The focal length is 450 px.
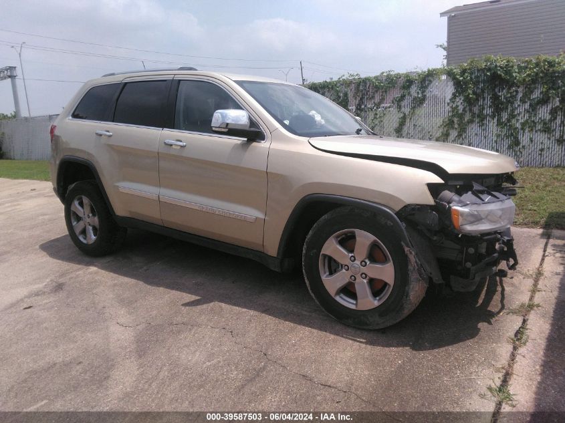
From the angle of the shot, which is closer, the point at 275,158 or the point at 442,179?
the point at 442,179

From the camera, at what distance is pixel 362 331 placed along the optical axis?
3.17m

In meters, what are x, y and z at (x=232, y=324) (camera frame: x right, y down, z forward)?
(-0.38, 0.85, 3.41)

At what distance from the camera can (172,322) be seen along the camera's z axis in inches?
137

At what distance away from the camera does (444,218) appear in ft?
9.20

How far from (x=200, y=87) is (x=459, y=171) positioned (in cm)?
237

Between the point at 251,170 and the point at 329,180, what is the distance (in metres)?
0.71

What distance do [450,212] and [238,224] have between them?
166 centimetres

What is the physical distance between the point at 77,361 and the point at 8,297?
163 cm

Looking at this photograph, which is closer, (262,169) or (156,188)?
(262,169)

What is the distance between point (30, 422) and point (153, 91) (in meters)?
3.04

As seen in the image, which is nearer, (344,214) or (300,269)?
(344,214)

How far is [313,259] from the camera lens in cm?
329

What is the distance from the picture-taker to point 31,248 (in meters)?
5.65

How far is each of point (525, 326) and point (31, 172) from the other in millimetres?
15164

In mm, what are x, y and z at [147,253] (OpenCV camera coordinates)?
(-1525, 476, 5133)

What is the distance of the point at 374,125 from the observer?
12.0 meters

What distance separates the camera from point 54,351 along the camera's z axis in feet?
10.4

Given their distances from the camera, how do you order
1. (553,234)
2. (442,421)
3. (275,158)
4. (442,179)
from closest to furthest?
(442,421) → (442,179) → (275,158) → (553,234)

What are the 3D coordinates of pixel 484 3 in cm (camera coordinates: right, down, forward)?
(745, -767, 1677)

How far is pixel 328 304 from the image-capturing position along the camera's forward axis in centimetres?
326

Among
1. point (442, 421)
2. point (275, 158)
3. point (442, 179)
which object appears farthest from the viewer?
point (275, 158)

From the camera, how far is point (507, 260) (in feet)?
10.8
